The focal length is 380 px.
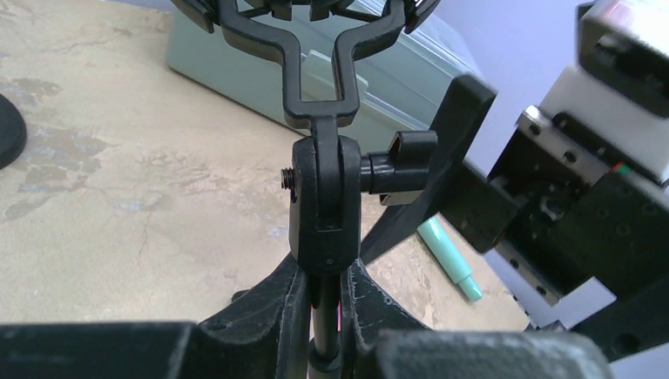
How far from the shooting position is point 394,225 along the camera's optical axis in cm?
20.2

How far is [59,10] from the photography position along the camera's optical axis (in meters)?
0.473

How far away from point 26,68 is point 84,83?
0.049 metres

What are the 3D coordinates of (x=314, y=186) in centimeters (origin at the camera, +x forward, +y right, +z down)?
(8.8, -0.4, -0.1)

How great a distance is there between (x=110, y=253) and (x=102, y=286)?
0.098 ft

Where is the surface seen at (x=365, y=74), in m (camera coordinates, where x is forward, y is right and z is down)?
(0.507, 0.042, -0.155)

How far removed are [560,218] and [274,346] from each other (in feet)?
0.533

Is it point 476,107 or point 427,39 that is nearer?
point 476,107

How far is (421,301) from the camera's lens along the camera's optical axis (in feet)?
1.622

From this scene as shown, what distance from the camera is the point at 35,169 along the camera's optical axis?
1.105ft

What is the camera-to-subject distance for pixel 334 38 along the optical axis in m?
0.479

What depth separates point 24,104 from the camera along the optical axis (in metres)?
0.370

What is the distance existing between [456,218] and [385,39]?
0.149m

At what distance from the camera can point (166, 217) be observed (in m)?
0.376

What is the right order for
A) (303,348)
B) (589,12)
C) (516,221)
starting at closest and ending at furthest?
(303,348), (589,12), (516,221)

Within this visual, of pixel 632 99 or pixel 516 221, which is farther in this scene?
pixel 516 221

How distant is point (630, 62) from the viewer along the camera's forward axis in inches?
5.09

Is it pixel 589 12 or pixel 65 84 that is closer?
pixel 589 12

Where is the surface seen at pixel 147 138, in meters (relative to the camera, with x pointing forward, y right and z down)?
(0.422, -0.207, -0.056)

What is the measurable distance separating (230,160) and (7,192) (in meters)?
0.212

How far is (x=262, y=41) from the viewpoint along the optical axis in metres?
0.097

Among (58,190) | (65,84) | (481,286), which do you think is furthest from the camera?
(481,286)

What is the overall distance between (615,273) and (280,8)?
171 mm
